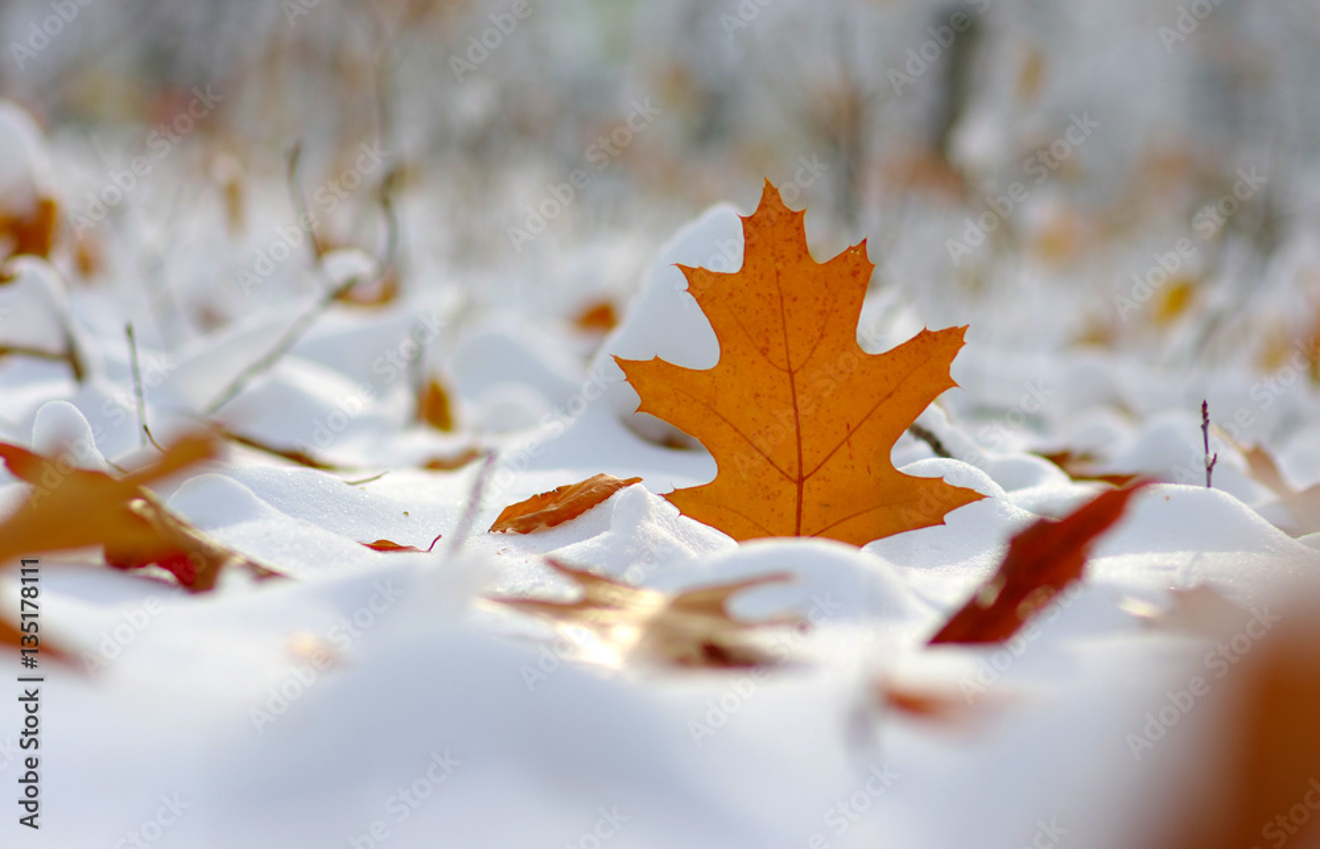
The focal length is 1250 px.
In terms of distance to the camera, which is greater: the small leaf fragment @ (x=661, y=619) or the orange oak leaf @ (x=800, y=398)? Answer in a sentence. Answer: Of the small leaf fragment @ (x=661, y=619) and the orange oak leaf @ (x=800, y=398), the more remote from the camera is the orange oak leaf.
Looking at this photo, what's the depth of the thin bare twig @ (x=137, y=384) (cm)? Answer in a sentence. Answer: The distance from the camera to the thin bare twig @ (x=137, y=384) is 50.0 cm.
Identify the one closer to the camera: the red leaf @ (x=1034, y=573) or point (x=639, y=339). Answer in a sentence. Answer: Between the red leaf @ (x=1034, y=573) and point (x=639, y=339), the one that comes first in depth is the red leaf @ (x=1034, y=573).
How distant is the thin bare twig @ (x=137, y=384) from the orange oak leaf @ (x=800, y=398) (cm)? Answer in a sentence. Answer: Measured in 3D, the distance from the orange oak leaf @ (x=800, y=398) to the thin bare twig @ (x=137, y=384) is 26.9 cm.
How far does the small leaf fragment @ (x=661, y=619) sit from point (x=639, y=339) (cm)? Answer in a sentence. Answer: The actual distance between point (x=639, y=339) and the small leaf fragment @ (x=661, y=619) is close to 29.4 cm.
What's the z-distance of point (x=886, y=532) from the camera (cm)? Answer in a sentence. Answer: From the lens, point (x=886, y=532) is about 41.7 cm away.
